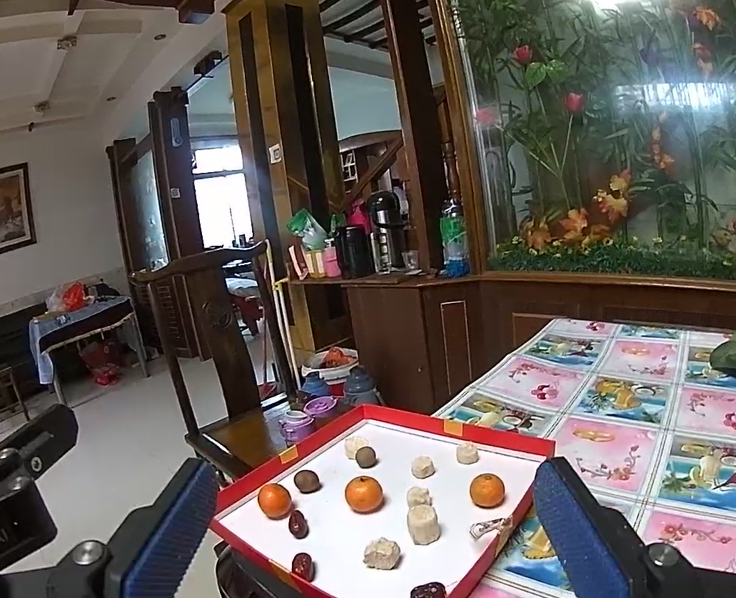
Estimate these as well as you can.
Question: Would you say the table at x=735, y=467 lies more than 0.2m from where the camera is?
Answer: yes

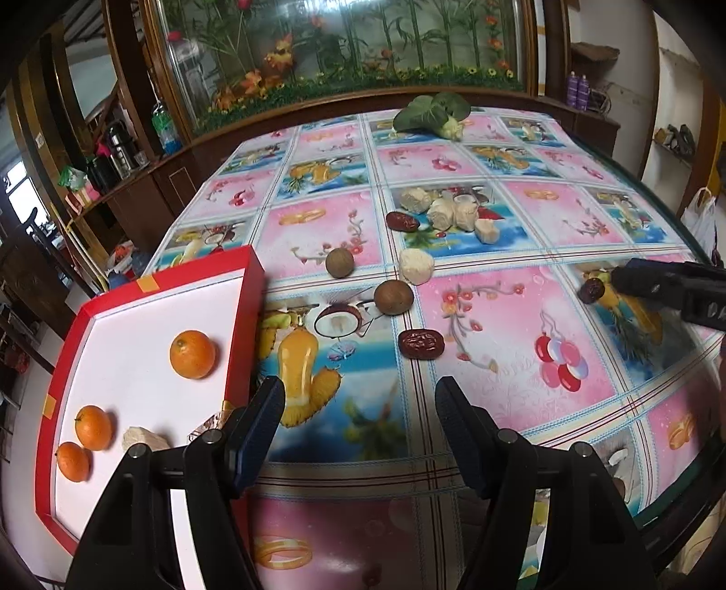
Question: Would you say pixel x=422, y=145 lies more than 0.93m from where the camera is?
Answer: no

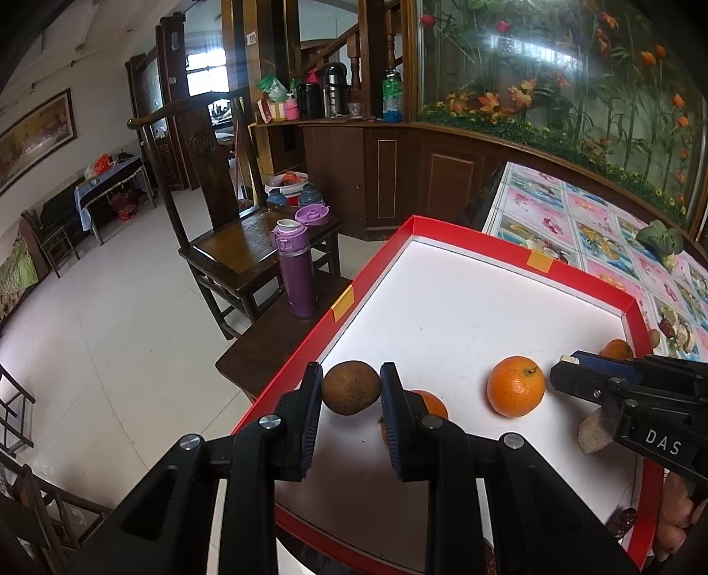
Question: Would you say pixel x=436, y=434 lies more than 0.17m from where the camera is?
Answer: no

